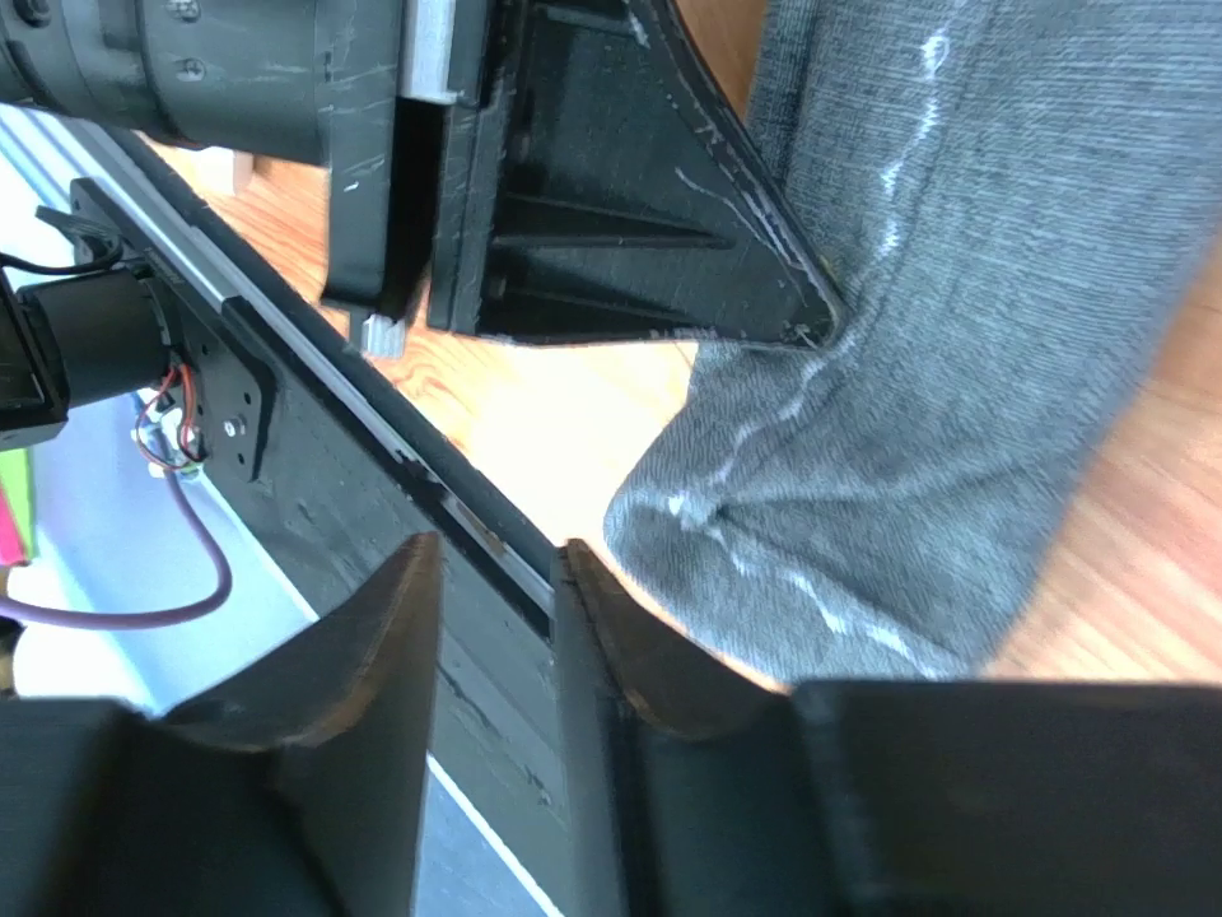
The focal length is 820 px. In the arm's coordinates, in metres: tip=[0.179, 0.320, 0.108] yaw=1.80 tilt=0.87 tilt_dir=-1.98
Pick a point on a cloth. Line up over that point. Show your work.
Cloth: at (1012, 142)
Going straight down, the gripper lands at: (720, 430)
Offset right in the image ≈ 0.051 m
Offset up in the image ≈ 0.068 m
Image right, in the arm's axes = (cos(yaw), sin(yaw)) = (cos(1.80), sin(1.80)) = (-0.227, 0.974)
Image up, in the arm's axes = (-sin(yaw), cos(yaw)) = (-0.974, -0.227)
Move = offset right × image right + offset up × image up = 0.051 × (-0.227, 0.974) + 0.068 × (-0.974, -0.227) = (-0.078, 0.034) m
New position = tip + move = (0.179, 0.320) + (-0.078, 0.034) = (0.101, 0.354) m
Length of the move = √((-0.078)² + 0.034²) = 0.085 m
Already lined up (within 0.02 m)? 0.085 ≥ 0.02, so no
